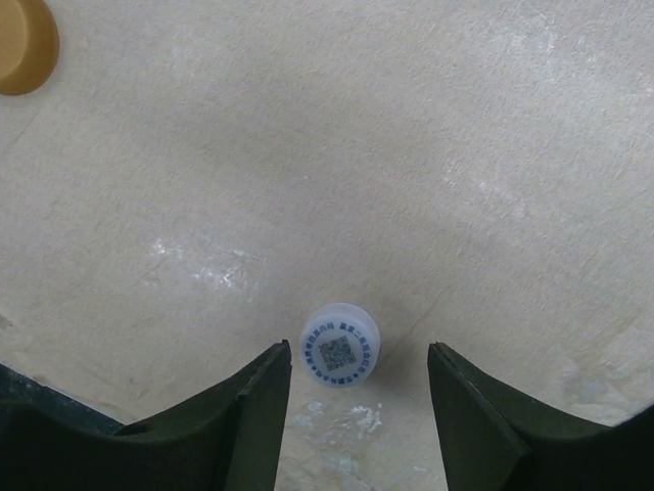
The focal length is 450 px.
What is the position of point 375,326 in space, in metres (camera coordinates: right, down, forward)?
(0.019, 0.031, 0.169)

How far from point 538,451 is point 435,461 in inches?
5.19

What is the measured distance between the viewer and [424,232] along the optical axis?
163 millimetres

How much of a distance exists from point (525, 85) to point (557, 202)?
0.141 ft

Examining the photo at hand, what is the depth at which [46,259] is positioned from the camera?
0.617 feet

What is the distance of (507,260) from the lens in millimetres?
159

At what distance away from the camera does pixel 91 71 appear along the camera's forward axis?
174 mm

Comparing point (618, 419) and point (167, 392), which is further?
point (167, 392)

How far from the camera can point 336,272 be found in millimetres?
170

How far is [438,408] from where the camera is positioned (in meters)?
0.13

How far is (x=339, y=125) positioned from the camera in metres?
0.16

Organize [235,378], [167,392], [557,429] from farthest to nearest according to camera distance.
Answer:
[167,392], [235,378], [557,429]

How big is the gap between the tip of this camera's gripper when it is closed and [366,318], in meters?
0.02

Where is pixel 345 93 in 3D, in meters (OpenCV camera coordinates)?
(0.007, -0.055, 0.160)

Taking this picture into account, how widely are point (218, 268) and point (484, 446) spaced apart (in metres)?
0.12

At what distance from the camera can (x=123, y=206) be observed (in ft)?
0.59

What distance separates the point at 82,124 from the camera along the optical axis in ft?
0.58

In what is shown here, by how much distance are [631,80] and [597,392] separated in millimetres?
115

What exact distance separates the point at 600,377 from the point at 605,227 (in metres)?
0.06

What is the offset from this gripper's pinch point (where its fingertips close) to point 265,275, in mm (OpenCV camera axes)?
(-34, -26, 29)

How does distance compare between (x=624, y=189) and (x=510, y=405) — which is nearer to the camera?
(x=510, y=405)

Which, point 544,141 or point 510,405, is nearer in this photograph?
point 510,405

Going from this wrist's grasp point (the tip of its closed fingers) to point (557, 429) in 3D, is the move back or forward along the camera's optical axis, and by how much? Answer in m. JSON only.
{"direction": "back", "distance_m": 0.076}

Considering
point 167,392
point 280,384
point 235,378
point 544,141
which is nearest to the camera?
point 235,378

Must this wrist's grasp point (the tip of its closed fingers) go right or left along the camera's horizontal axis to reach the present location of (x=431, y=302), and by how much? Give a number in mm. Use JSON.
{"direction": "right", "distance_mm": 29}

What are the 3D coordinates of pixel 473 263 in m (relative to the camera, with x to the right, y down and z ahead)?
(0.055, 0.007, 0.161)

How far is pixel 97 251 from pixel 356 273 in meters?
0.10
